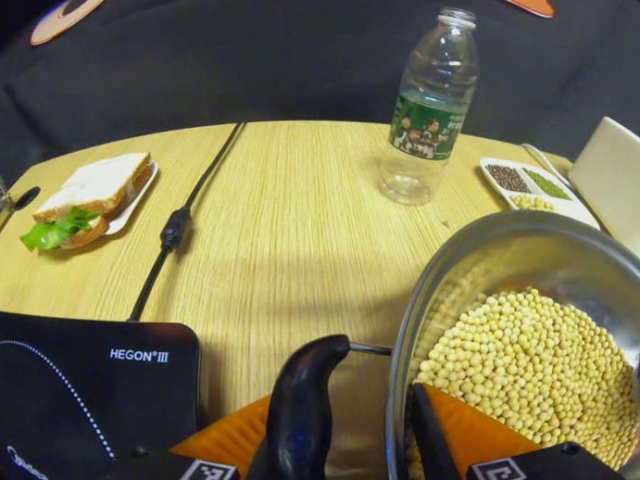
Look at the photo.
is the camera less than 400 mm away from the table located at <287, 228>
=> yes
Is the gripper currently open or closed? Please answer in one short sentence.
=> The gripper is open, as its two fingers are apart.
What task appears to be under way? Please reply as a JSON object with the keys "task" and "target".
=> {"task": "reaching to grasp a pot by its handle", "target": "metal pot"}
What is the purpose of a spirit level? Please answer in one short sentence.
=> A spirit level shows whether a surface is perfectly horizontal or vertical.
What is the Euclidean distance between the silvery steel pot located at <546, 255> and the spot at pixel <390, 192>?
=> roughly 160 mm
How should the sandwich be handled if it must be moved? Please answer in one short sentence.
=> It should be held gently so that the bread is not crushed and the filling does not fall out.
